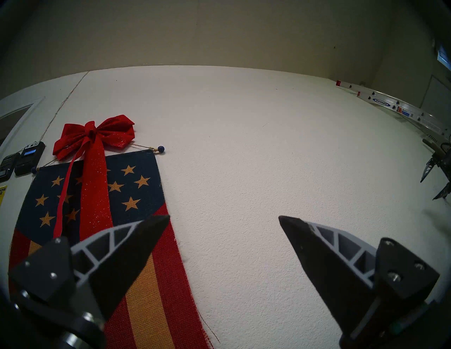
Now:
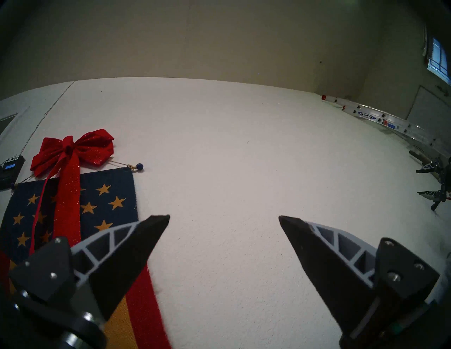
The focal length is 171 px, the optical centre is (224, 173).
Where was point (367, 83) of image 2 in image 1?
[381, 70]
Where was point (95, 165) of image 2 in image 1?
[118, 148]
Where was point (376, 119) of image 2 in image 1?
[391, 106]
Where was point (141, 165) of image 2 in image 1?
[162, 148]
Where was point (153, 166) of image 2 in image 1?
[173, 148]
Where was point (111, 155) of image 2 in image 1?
[133, 139]
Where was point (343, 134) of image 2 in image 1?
[358, 120]
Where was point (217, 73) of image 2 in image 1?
[229, 60]
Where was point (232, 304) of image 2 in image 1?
[253, 272]
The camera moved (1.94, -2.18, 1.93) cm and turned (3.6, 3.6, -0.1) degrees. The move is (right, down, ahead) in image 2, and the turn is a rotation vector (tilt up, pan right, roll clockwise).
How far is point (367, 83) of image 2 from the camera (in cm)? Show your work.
Match in image 1: (381, 70)
Lens distortion: too large to triangulate
Depth by eye ≈ 297.1 cm
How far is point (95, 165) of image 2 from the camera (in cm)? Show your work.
Match in image 1: (118, 148)
Lens distortion: too large to triangulate
Depth by eye ≈ 44.0 cm
